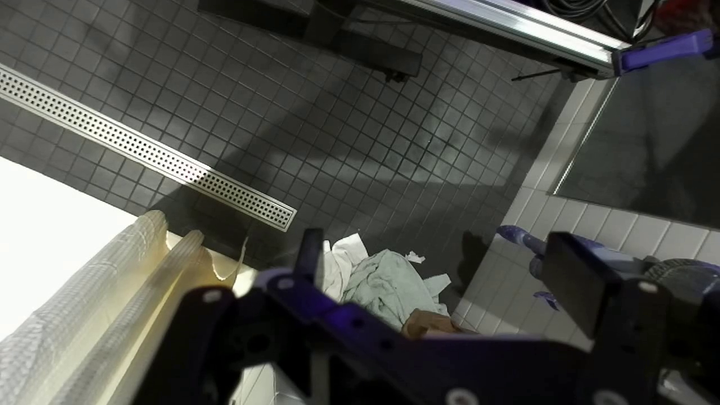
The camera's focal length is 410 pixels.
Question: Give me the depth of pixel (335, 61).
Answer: 123.0 cm

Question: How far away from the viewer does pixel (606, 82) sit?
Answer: 126.6 cm

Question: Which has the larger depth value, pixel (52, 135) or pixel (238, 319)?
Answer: pixel (52, 135)

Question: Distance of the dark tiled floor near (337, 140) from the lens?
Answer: 126.5 cm

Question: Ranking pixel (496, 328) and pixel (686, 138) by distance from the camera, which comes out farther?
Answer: pixel (496, 328)

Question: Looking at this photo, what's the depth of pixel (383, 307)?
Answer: 127.1 cm

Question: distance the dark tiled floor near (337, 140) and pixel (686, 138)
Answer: 87.3 cm

